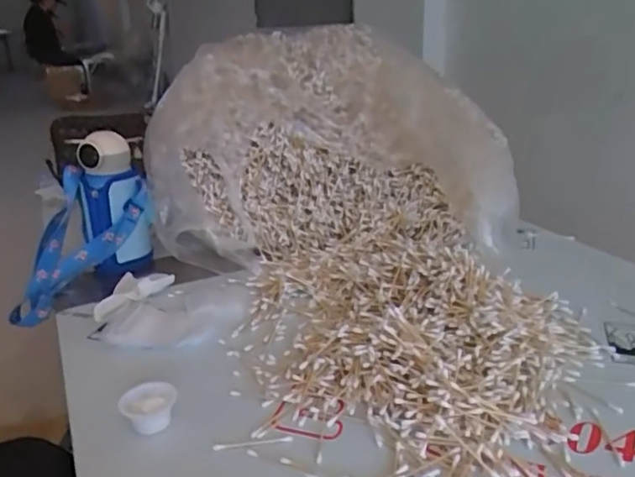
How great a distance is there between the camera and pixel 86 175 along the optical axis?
858 millimetres

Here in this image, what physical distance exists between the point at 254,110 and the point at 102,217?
285mm

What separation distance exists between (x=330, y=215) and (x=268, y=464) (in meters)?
0.486

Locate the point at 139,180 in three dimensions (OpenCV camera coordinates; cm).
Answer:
(-27.1, -8.8, 87.6)

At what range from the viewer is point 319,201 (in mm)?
919

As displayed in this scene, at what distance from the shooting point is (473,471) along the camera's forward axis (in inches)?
19.00

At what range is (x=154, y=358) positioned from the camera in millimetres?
672

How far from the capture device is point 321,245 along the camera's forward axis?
3.035ft

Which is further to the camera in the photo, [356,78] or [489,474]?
[356,78]

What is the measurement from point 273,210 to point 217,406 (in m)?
0.364

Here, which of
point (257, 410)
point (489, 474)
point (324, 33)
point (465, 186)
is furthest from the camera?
point (324, 33)

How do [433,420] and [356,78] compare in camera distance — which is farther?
[356,78]

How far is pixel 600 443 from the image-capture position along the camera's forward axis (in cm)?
50.9

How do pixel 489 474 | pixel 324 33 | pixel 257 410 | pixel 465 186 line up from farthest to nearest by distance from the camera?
pixel 324 33 → pixel 465 186 → pixel 257 410 → pixel 489 474

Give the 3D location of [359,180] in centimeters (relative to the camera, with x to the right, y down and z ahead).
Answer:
(7.0, -9.5, 94.4)

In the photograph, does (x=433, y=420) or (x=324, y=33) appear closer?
(x=433, y=420)

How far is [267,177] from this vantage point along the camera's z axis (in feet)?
2.956

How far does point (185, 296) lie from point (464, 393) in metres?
0.418

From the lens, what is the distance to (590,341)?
649 mm

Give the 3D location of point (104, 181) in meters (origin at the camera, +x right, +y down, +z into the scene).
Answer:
(-0.314, -0.084, 0.847)

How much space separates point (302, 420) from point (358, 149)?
485mm

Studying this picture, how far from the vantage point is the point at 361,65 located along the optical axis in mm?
926

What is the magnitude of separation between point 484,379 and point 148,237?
60.3cm
